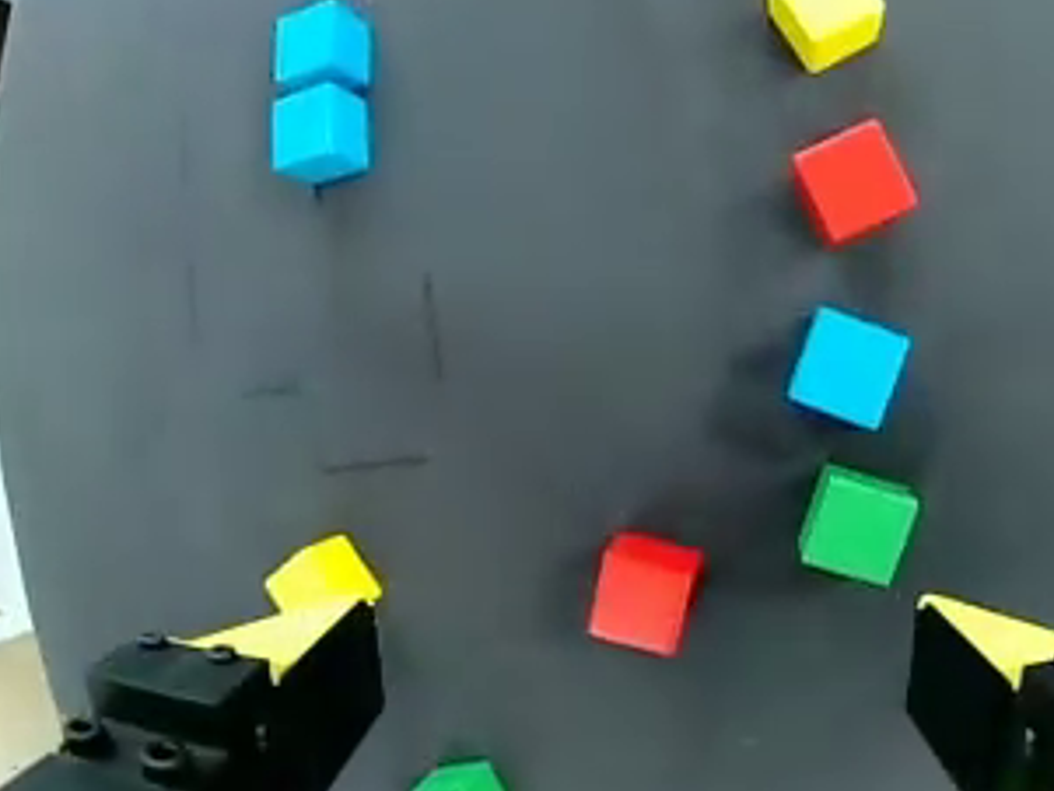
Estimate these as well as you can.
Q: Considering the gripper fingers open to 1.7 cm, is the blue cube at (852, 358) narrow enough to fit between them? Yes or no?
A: No
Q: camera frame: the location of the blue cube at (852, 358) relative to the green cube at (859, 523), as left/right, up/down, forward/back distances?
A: Left 0.3 cm; up 5.1 cm; forward 0.1 cm
